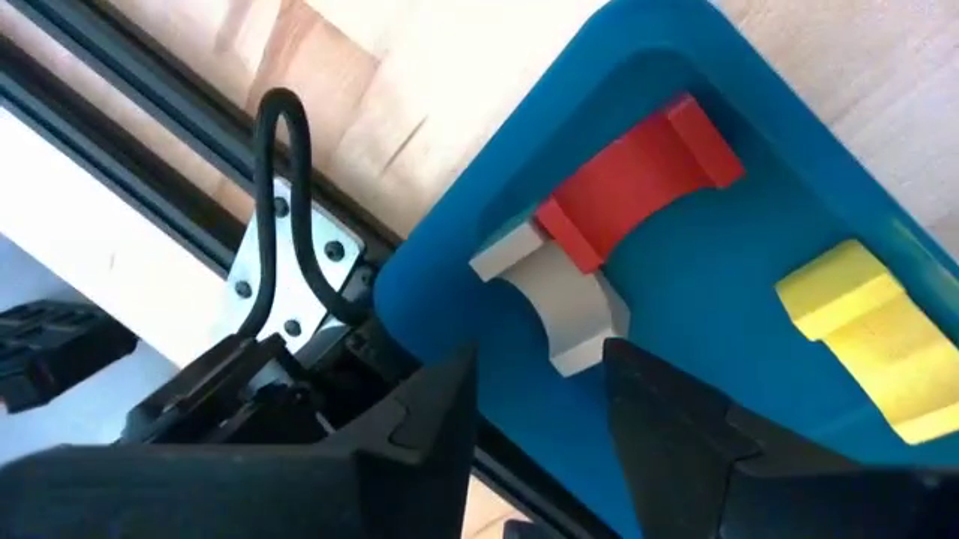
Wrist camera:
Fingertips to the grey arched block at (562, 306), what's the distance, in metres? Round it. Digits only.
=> 0.07
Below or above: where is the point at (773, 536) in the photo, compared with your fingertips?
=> Below.
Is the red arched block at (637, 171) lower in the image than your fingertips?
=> No.
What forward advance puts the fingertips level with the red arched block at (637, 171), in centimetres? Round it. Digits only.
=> 6
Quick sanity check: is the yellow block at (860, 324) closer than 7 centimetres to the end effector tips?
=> No.
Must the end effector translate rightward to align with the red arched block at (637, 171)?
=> Yes.
